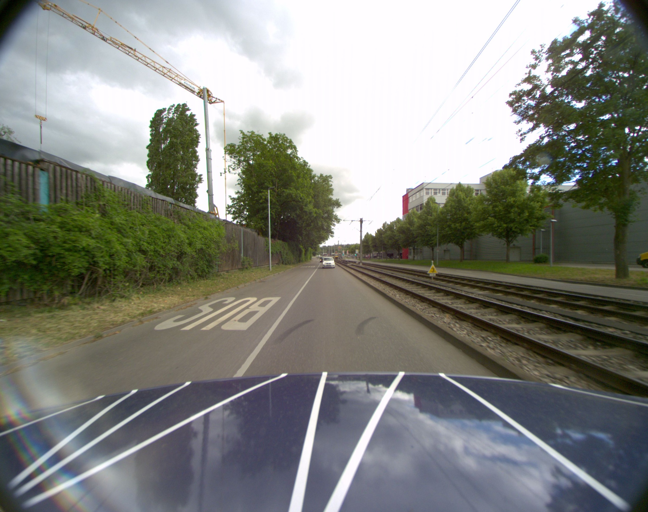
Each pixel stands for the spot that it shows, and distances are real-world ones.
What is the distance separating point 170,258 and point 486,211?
111ft

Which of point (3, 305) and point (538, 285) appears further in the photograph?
point (538, 285)

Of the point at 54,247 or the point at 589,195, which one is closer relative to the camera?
the point at 54,247

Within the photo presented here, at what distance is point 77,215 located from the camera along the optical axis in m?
5.66

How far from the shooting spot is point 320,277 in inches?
699

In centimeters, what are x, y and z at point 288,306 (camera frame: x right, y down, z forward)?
(-126, 164, 776)

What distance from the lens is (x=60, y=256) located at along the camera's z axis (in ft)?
15.3

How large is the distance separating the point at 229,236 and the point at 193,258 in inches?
216

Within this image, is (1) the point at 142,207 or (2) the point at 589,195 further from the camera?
(2) the point at 589,195

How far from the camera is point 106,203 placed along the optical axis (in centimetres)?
610

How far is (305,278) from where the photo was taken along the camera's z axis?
17457 millimetres

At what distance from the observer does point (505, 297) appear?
27.4ft

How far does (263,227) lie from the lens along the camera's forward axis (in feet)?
82.3

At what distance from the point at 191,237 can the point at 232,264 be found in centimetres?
577

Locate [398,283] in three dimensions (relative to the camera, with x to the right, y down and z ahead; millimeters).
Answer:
(4451, 1490, 13864)

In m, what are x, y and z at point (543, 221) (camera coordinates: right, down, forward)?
(26.98, -4.52, 28.10)

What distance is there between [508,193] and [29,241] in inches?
1467

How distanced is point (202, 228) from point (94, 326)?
6.23 m

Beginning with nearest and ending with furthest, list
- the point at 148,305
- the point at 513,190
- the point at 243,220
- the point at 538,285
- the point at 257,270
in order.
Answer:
the point at 148,305, the point at 538,285, the point at 257,270, the point at 513,190, the point at 243,220

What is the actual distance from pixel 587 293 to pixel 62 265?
742 inches

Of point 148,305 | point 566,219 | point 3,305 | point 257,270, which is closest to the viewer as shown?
point 3,305

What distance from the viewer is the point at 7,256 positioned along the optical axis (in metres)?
3.89

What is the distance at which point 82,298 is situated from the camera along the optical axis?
18.2ft
